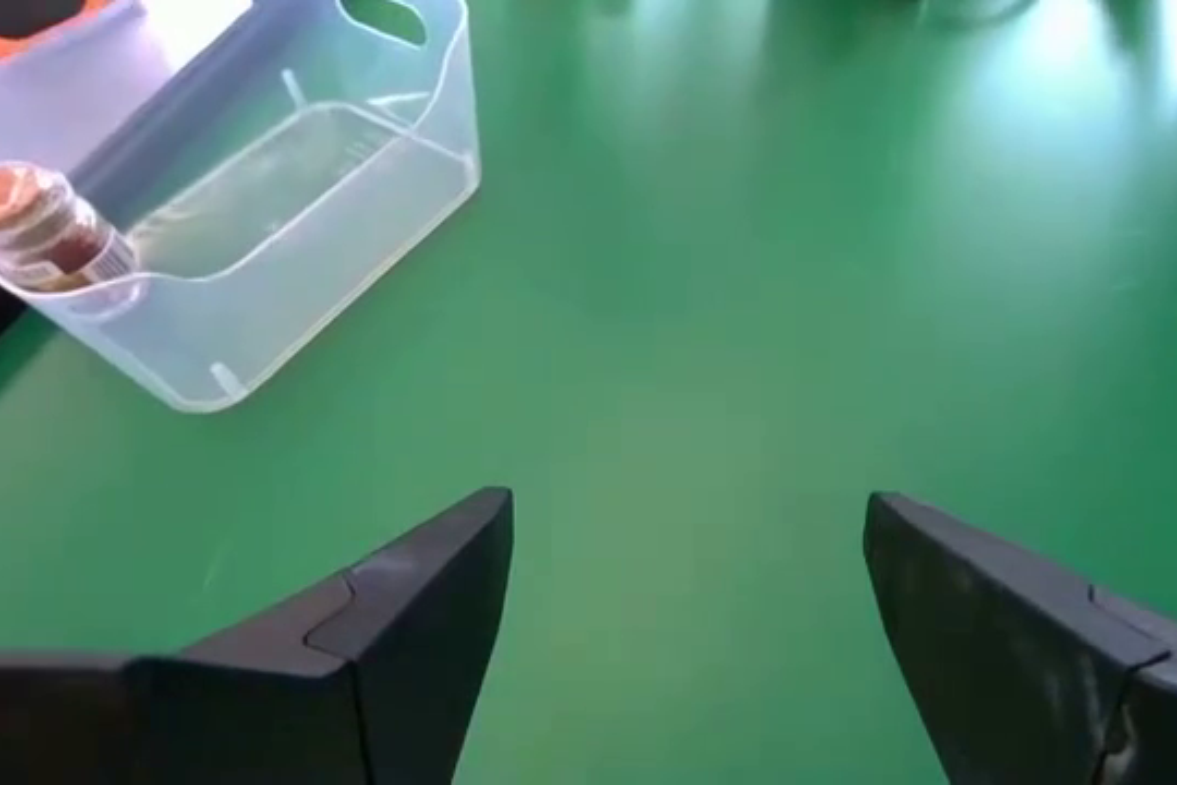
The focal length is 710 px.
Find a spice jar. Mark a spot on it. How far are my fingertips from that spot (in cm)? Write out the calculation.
Where the fingertips would meet: at (693, 523), depth ≈ 11.0 cm
Spice jar: at (38, 232), depth ≈ 26.2 cm
Ahead = object depth − fingertip depth = 26.2 − 11.0 = 15.2 cm
Right of the fingertips ≈ -23.1 cm
Down from the fingertips ≈ -8.2 cm
Distance = √(ahead² + right² + down²) = √(15.2² + (-23.1)² + (-8.2)²) = 28.8 cm
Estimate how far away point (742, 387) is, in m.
0.280
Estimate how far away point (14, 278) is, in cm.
26.4
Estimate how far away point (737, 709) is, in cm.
21.6
